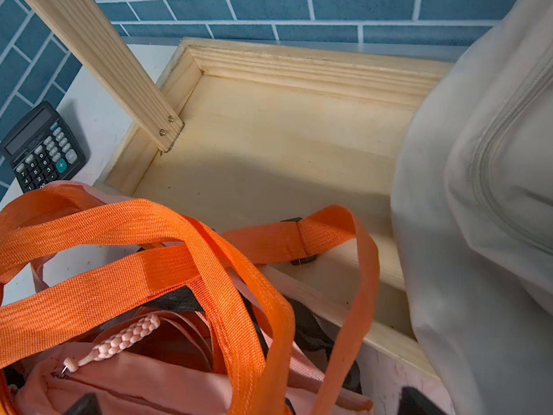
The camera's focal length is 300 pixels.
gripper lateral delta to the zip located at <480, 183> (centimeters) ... right by 16
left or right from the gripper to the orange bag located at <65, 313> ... left
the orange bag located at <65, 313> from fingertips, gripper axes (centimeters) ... left by 12, down by 5, forward by 9
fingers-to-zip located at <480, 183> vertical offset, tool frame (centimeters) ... up by 2
